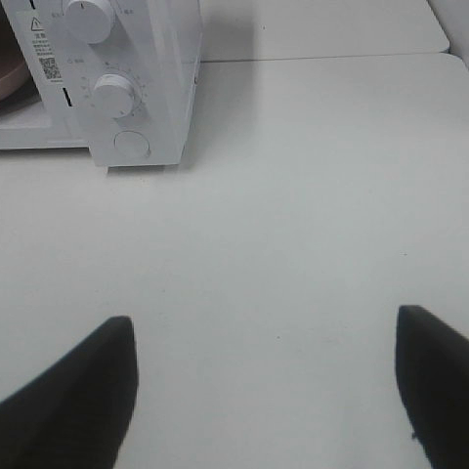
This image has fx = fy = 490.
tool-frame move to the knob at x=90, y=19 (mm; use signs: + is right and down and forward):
[-124, -79, 313]
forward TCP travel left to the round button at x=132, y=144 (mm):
388
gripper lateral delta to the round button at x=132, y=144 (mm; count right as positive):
-119
